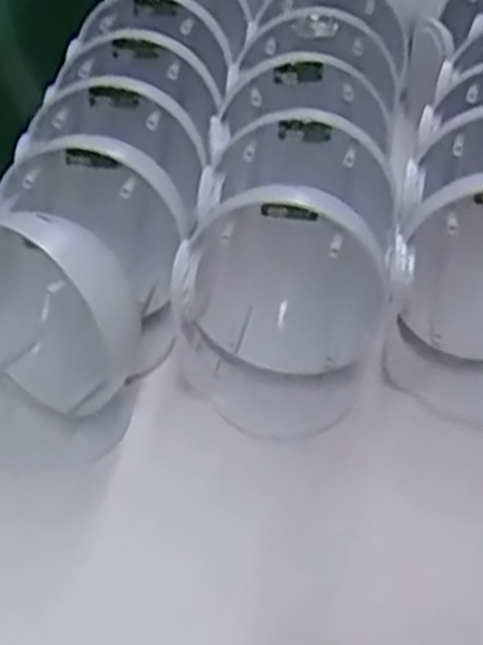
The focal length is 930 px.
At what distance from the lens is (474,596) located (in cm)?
51.1

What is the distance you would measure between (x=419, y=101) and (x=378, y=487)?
0.991 ft

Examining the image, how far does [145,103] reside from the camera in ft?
1.808

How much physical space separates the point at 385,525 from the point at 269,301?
0.143 meters

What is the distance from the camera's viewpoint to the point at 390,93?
608mm

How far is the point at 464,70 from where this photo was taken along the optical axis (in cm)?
59.0

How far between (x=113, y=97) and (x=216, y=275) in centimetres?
12.3

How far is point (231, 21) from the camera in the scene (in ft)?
2.156

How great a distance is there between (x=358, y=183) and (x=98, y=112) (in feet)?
0.528

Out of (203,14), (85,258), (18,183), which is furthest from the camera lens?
(203,14)

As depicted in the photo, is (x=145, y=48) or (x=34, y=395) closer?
(x=34, y=395)

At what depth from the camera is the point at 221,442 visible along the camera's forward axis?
52.0 centimetres

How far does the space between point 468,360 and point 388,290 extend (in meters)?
0.067

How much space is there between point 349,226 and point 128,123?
0.557 feet

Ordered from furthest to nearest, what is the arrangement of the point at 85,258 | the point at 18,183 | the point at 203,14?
the point at 203,14 → the point at 18,183 → the point at 85,258

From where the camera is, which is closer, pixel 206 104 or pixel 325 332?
pixel 325 332

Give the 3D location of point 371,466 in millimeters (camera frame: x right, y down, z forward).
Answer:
(72, 80, 510)

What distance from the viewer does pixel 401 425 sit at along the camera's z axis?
1.686 feet

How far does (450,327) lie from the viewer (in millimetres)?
520

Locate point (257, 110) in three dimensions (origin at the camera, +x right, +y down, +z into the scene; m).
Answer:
(0.010, -0.124, 0.559)

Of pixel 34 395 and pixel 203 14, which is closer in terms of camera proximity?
pixel 34 395

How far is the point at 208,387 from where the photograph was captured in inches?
20.71

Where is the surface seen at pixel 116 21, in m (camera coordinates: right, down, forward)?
(-0.081, -0.195, 0.624)
